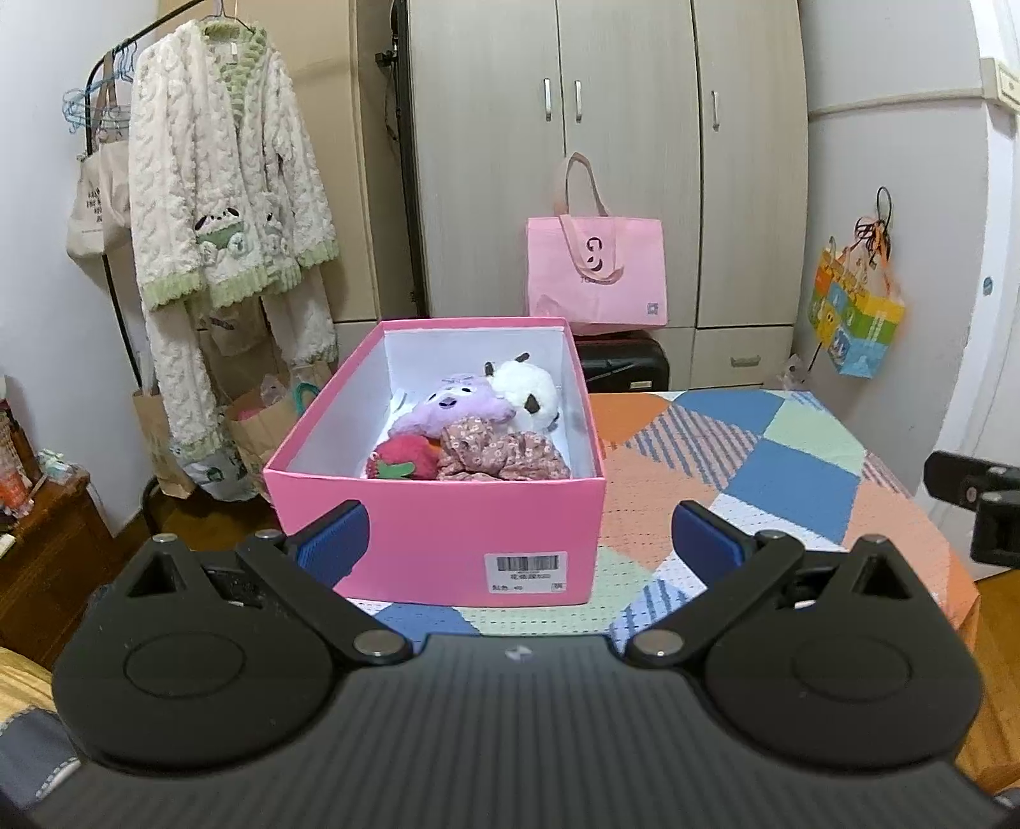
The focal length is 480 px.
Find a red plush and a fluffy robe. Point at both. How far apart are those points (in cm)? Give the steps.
Red plush: at (402, 456), depth: about 34.1 cm
Fluffy robe: at (220, 192), depth: about 73.3 cm
Offset across the image: about 65.4 cm
Depth offset = 73.3 - 34.1 = 39.2 cm
Distance = sqrt(offset across the image^2 + depth offset^2) = sqrt(65.4^2 + 39.2^2) = 76.2 cm
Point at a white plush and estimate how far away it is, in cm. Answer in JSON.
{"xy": [530, 393], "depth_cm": 45.5}
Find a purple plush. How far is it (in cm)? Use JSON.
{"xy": [456, 405], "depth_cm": 39.2}
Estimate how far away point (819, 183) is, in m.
1.010
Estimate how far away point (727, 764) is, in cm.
3.4
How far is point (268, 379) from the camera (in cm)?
111.8
